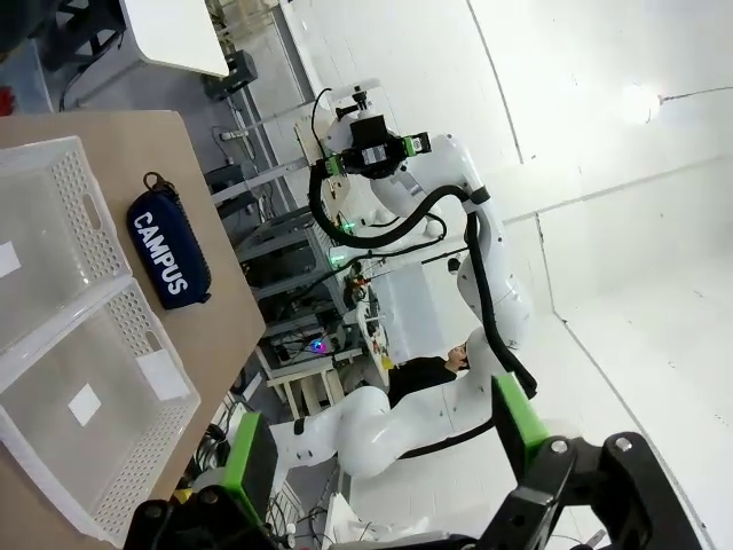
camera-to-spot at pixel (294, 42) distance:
2.9 m.
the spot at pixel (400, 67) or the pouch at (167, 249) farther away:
The spot at pixel (400, 67).
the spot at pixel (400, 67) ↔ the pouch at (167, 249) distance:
3.3 m.
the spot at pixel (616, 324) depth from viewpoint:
3.3 m.
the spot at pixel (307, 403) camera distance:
2.8 m.
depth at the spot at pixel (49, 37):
1.2 m.
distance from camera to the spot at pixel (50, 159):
0.4 m.
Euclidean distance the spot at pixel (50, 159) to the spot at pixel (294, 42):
3.0 m.
